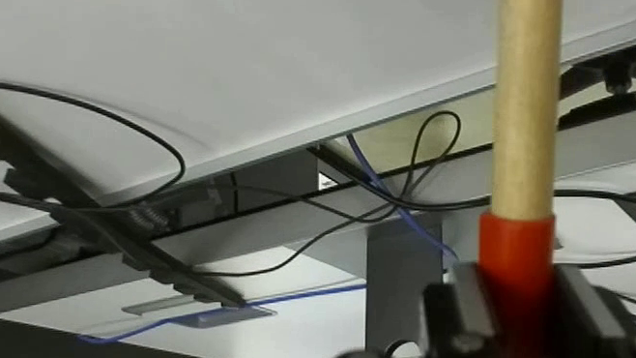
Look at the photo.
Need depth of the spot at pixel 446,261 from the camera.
65.9 cm
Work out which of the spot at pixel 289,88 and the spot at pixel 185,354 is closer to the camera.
The spot at pixel 289,88
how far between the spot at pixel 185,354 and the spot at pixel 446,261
74.4 cm
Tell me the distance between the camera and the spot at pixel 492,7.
38.9 cm
